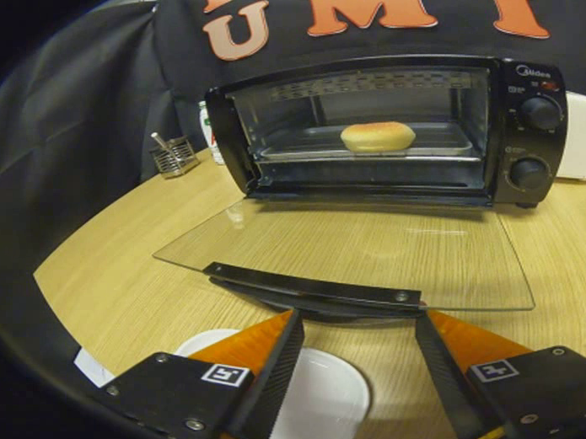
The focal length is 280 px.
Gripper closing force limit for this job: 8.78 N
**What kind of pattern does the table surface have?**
Light wood grain

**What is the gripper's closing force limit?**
8.78 N

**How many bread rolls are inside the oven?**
One

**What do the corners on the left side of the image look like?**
Dark, with black shading

**How far does the camera sit from the spot at <479, 299>?**
15.1 centimeters

**What distance is the toaster oven at <530, 144> from the camera at?**
14.4 centimeters

**What's the depth of the empty white plate at <320, 408> in this frame?**
12.4 centimeters

